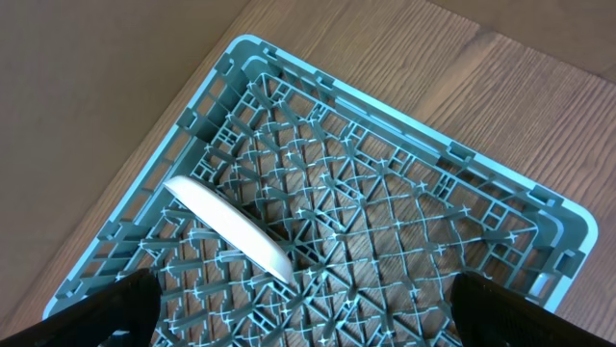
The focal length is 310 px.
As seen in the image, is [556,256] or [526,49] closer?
[556,256]

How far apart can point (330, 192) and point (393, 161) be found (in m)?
0.10

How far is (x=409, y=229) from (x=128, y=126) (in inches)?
18.76

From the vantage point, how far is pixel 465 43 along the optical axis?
0.47 metres

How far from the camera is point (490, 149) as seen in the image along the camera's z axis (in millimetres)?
435

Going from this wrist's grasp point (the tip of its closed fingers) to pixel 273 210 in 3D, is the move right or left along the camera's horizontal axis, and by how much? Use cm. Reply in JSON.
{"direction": "left", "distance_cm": 4.7}

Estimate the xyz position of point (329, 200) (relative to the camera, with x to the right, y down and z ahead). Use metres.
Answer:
(0.036, 0.041, 0.461)

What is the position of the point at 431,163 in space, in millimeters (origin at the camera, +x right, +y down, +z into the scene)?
(173, -12, 426)

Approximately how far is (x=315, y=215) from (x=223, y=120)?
0.715 ft

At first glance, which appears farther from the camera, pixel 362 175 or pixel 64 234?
pixel 64 234

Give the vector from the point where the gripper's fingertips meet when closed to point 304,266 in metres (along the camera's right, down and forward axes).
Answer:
(0.000, 0.100, 0.354)

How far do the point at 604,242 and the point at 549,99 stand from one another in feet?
0.64

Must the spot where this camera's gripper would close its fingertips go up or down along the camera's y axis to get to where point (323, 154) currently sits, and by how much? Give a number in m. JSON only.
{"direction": "up", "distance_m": 0.062}

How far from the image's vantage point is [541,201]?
1.124 feet

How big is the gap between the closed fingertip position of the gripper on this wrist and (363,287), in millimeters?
363

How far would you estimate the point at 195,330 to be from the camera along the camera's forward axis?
467 millimetres

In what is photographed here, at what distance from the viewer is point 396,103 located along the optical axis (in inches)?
18.80

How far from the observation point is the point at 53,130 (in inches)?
16.83

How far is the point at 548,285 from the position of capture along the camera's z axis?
0.33 metres

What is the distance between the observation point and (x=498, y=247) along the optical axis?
1.300ft

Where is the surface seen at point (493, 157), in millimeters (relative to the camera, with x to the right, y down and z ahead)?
(262, -20, 432)

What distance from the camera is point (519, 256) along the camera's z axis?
1.270 feet

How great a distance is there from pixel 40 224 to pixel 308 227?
430 mm

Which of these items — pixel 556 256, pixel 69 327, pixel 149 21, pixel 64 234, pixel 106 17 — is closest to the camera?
pixel 69 327

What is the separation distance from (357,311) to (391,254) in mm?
89

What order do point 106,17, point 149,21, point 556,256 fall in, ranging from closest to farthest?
point 556,256 < point 106,17 < point 149,21
